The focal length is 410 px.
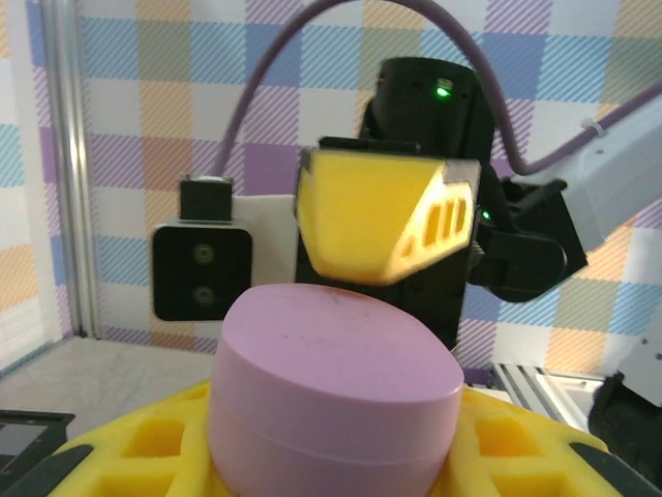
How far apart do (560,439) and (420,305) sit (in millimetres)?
99

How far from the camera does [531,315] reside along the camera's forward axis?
66.5cm

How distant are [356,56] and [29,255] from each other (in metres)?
0.592

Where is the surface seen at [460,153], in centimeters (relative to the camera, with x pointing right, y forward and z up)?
(7.5, 22.4, 5.3)

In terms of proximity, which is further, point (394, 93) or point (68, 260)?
point (68, 260)

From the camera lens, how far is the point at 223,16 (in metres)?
0.614

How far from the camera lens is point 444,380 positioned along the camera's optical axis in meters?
0.065

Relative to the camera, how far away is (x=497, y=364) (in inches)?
26.91

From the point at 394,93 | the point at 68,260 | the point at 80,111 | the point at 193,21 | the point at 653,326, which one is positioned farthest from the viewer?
the point at 68,260

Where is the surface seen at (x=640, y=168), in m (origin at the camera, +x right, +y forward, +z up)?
(0.195, 0.248, 0.050)

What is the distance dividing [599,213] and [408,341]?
233 millimetres

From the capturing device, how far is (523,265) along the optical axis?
228 mm

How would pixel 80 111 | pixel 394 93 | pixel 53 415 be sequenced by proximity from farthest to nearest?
pixel 80 111 → pixel 53 415 → pixel 394 93

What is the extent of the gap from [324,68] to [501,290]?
494 mm

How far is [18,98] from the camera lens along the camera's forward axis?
58.5 centimetres

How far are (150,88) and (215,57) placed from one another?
120 millimetres

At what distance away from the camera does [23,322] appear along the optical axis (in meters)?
0.626

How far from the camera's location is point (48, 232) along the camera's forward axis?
0.662m

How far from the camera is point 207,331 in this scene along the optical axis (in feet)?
2.429

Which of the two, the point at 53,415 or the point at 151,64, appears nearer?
the point at 53,415

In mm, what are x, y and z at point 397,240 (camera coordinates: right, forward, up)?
(15, 84, 2)

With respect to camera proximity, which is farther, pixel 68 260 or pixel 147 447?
pixel 68 260

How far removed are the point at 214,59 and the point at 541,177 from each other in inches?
21.45
